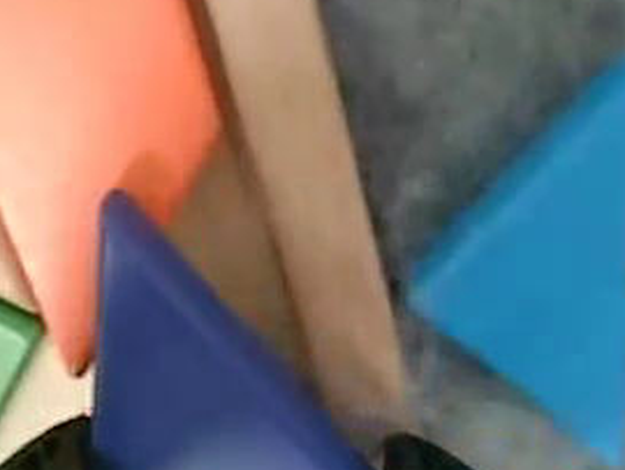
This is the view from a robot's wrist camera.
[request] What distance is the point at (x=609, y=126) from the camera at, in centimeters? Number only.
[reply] 11.2
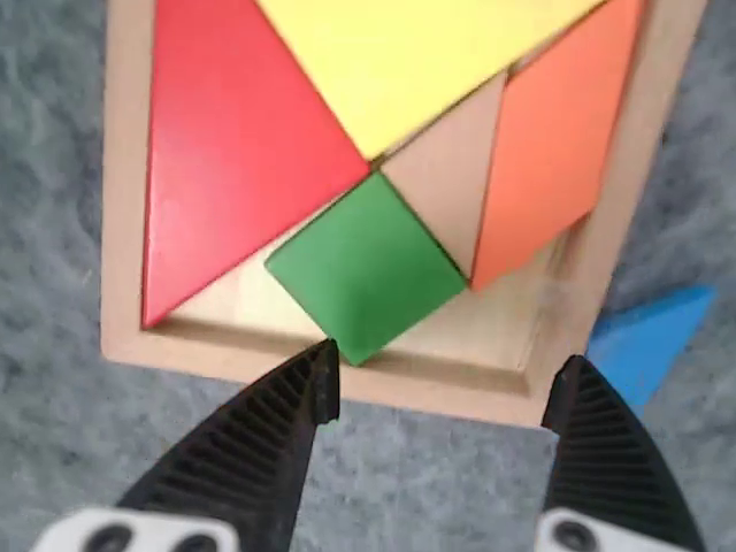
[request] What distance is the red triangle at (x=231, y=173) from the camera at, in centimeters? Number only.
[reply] 12.7
